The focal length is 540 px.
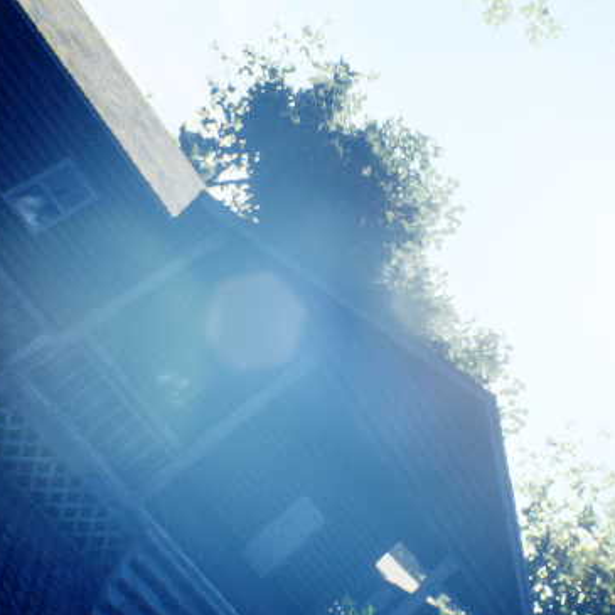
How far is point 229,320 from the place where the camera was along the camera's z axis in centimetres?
1363

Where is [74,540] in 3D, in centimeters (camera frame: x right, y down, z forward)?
(-333, 338, 816)

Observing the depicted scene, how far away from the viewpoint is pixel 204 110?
131ft

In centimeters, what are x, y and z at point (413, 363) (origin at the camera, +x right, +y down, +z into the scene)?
(197, 101, 965)

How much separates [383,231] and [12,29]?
1451 inches

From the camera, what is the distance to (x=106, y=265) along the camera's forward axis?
12.7 meters

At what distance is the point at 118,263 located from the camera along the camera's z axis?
12.8 m

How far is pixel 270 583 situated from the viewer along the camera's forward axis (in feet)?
47.0

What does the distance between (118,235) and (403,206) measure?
36011mm

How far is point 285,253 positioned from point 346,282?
42.3m

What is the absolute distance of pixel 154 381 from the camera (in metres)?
13.1

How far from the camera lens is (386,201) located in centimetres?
4090

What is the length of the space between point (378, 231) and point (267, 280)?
36.4m

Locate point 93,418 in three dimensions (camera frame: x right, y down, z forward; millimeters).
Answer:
(-3795, 2004, 10100)

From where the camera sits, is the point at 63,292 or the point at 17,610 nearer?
the point at 17,610

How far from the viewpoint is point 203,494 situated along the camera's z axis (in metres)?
13.7

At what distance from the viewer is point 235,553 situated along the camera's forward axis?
13.4 metres

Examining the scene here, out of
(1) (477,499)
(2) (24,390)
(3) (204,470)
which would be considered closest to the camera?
(2) (24,390)

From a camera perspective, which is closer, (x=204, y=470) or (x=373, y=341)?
(x=373, y=341)

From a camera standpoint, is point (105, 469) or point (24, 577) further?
point (105, 469)

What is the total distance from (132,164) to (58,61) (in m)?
2.29

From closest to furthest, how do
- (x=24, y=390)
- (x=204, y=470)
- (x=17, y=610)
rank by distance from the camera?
(x=17, y=610) < (x=24, y=390) < (x=204, y=470)

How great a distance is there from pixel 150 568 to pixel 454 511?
5510mm
